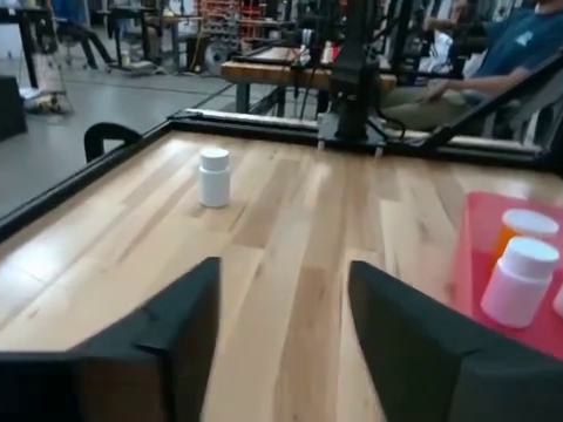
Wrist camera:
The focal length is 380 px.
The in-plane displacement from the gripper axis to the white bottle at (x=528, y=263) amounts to 20.6 centimeters right and 8.3 centimeters down.
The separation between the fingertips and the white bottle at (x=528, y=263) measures 28.2 centimeters.
